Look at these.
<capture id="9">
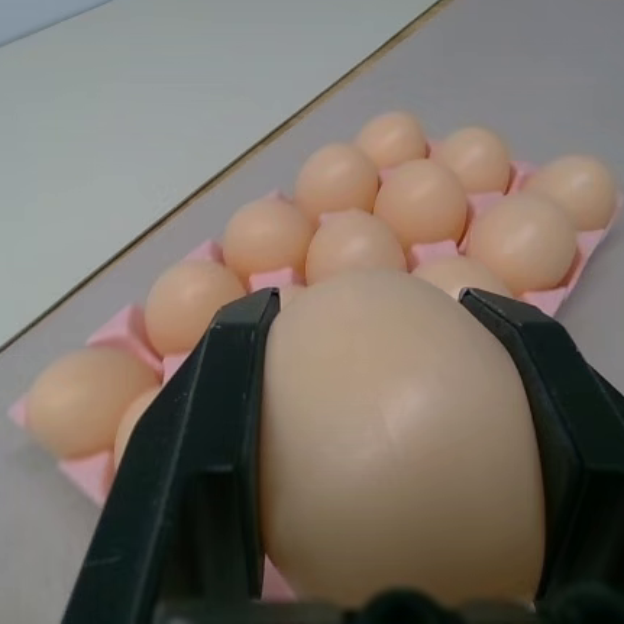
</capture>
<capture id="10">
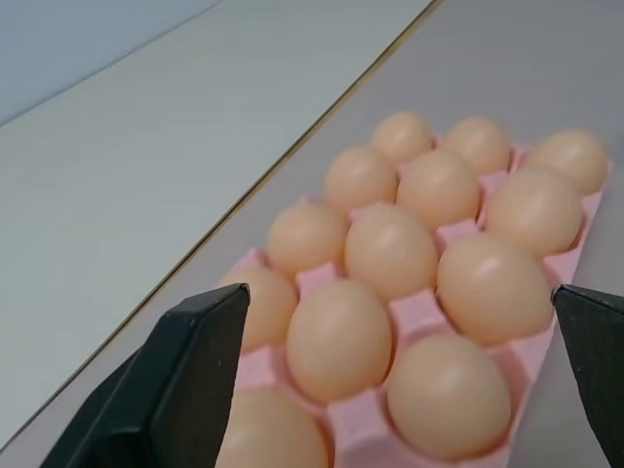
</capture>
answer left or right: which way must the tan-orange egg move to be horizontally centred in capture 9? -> right
